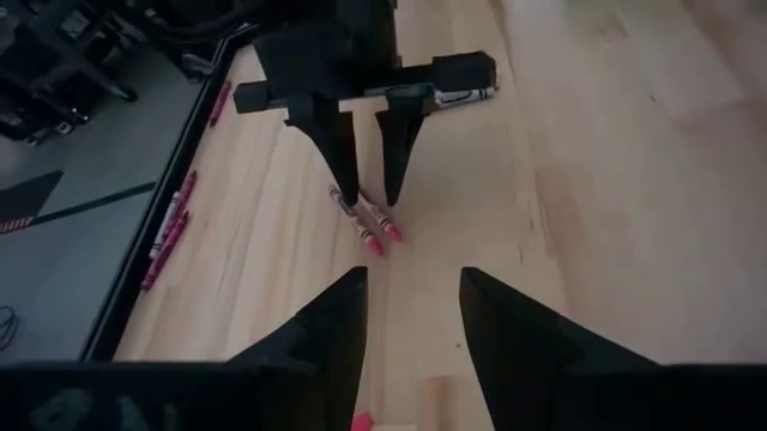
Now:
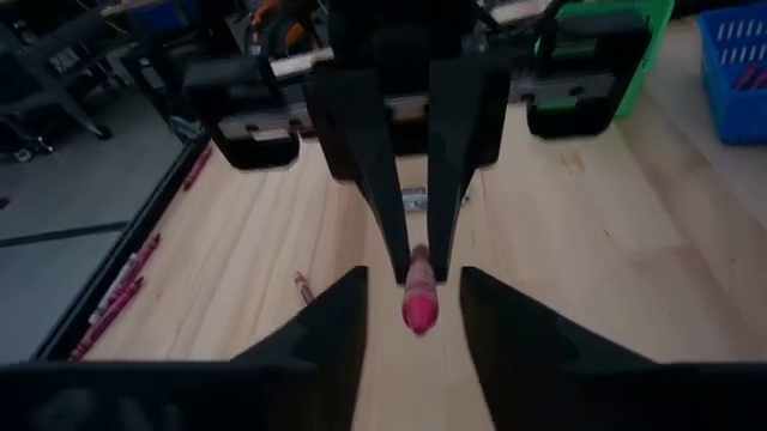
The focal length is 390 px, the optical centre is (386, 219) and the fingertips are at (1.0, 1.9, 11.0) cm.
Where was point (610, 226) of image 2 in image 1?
[657, 92]
